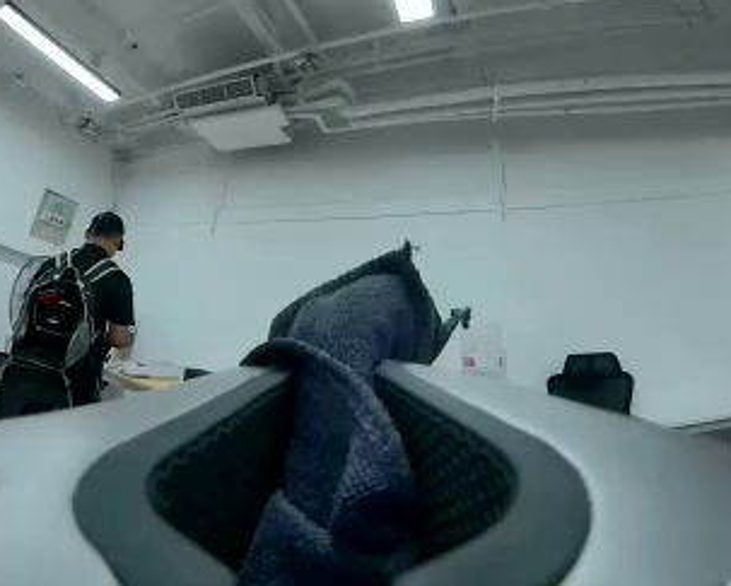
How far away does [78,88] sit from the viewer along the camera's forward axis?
2.647m

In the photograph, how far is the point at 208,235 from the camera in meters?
3.340

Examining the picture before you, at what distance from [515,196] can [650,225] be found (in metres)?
0.999

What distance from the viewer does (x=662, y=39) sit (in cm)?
207.2

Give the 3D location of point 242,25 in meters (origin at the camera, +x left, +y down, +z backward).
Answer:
(0.989, -2.101, -2.267)

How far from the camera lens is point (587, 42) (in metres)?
2.285

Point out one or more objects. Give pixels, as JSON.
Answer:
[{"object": "cloth", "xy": [329, 495]}]

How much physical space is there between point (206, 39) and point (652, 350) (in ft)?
13.456

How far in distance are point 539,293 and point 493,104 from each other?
4.329ft

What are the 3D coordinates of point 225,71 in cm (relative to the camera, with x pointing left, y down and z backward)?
(103.5, -158.6, -219.4)

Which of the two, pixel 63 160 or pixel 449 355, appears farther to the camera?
pixel 63 160

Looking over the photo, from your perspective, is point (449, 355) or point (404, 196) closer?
point (449, 355)

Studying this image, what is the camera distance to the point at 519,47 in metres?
2.414

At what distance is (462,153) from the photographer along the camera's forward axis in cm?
274.0

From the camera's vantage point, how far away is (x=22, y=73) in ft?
7.525

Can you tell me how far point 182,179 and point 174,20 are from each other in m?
1.801

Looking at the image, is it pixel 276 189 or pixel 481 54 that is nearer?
pixel 481 54

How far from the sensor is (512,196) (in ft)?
8.432
